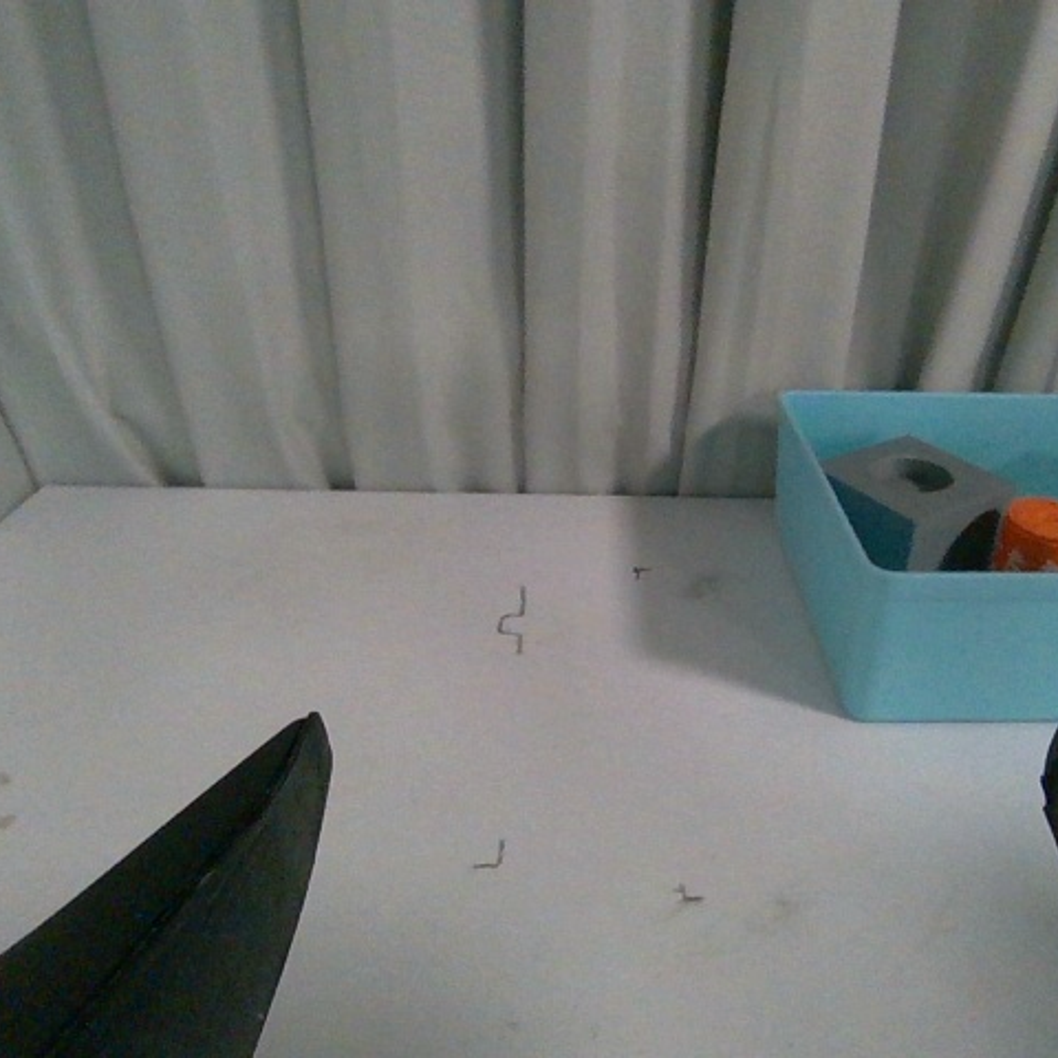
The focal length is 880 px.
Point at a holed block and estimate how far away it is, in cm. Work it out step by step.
Pixel: (924, 508)
Opposite edges: (826, 474), (993, 539)
Span in the image = sqrt((993 - 826)**2 + (539 - 474)**2) = 179 px
Actual span ~ 10.8 cm
Distance from the camera = focal length * actual span / span in the image = 880 * 10.8 / 179 = 53.1 cm
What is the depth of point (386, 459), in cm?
67.9
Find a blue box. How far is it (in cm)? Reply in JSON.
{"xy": [920, 644], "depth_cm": 44.5}
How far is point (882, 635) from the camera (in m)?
0.442
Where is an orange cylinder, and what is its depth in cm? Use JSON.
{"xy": [1045, 534], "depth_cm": 48.7}
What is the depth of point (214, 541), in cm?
63.2
